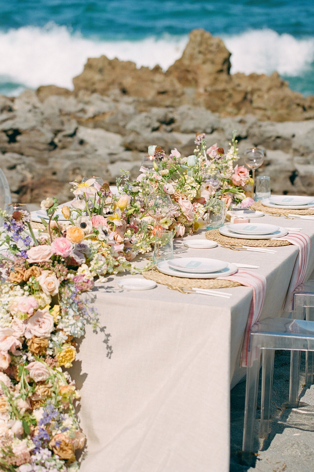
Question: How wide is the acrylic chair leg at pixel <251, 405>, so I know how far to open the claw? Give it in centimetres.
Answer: About 3.7 centimetres.

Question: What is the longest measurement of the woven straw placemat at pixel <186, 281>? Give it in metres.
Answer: About 0.327 metres.

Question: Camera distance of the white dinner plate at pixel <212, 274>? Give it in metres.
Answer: About 2.555 metres.

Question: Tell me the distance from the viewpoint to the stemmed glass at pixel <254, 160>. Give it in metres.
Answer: About 4.026 metres.

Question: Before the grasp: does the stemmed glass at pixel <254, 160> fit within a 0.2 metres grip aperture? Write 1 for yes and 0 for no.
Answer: 1

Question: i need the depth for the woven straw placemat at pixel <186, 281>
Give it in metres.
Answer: About 2.529 metres.

